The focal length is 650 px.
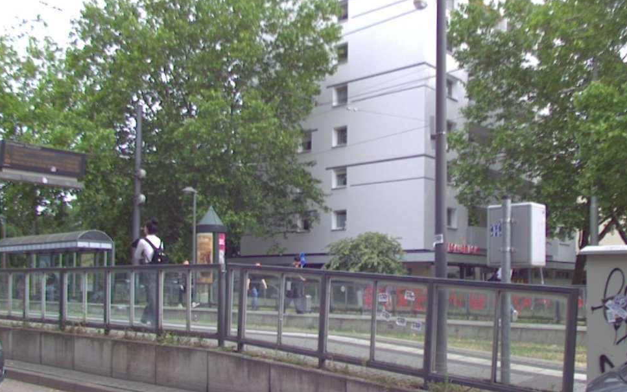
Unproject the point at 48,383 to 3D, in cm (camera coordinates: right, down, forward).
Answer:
(-357, 245, 851)

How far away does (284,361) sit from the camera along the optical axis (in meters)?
6.53

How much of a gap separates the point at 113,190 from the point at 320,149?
1443cm

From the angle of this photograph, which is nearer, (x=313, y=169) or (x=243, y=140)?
(x=243, y=140)

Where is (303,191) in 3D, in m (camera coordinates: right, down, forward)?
(-0.57, -0.26, 39.66)

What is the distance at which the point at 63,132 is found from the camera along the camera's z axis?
1403 inches

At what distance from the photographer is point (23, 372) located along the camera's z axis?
9.08 metres

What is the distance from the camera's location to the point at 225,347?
7104mm

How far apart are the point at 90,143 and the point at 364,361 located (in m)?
32.6

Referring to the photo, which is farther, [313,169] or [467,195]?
[313,169]

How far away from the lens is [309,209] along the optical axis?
45502 mm

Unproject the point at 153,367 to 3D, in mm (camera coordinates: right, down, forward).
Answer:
(-1950, 2033, 7753)

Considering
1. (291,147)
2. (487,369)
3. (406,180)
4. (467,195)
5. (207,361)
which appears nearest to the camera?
(487,369)

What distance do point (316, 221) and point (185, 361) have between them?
111 feet

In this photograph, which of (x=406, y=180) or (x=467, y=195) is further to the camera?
(x=406, y=180)

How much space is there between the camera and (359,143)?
142ft

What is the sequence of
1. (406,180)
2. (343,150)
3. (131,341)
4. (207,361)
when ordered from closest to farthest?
(207,361) → (131,341) → (406,180) → (343,150)

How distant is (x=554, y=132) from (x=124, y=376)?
109ft

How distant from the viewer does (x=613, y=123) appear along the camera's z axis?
2505 centimetres

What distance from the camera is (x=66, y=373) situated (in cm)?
880

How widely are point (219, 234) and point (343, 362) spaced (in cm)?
2736

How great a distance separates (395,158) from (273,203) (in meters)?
8.25

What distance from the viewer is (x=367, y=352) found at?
23.4ft
